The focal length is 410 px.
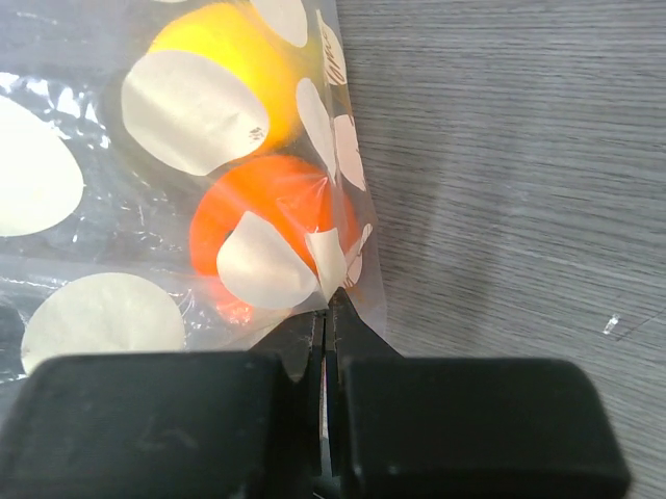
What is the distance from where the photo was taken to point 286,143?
0.15m

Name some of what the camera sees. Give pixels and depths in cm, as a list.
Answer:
- orange fruit [257,187]: 14.2 cm

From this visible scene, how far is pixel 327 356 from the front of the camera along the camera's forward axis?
88mm

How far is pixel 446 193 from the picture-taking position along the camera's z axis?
0.18m

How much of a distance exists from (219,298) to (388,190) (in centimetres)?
9.4

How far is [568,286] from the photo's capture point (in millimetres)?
159

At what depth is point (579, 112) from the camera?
0.16 meters

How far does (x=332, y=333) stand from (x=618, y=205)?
124 mm

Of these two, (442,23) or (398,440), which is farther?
(442,23)

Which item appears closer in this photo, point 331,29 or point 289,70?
point 289,70

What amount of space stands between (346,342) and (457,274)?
0.10 metres

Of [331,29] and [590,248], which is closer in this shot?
[590,248]

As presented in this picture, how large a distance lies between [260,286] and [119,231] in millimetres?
69

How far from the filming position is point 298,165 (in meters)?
0.15

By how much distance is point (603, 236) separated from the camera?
153 mm

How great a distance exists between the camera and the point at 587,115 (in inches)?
6.11

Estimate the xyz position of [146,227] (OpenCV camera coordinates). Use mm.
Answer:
(-73, -9, 158)

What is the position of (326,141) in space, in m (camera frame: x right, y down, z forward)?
(-0.003, -0.041, 0.157)
